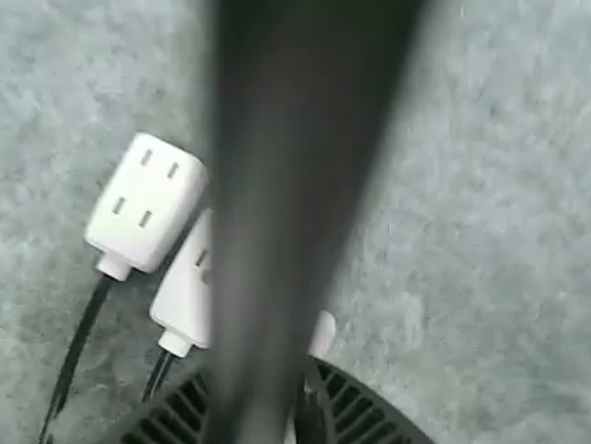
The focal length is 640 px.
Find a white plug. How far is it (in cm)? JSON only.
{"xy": [146, 202], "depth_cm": 24.8}
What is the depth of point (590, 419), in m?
0.24
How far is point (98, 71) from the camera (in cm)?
27.3
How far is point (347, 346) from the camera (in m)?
0.26
